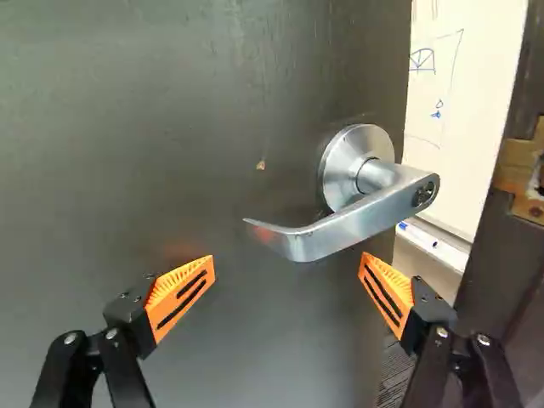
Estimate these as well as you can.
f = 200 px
The point at column 411, row 341 lies at roughly 0.11 m from the camera.
Between the point at column 452, row 243 and the point at column 498, row 367, the one that lies farther from the camera is the point at column 452, row 243.
Measured in 3D, the distance from the point at column 411, row 341 to the point at column 66, row 394 is 0.16 m.
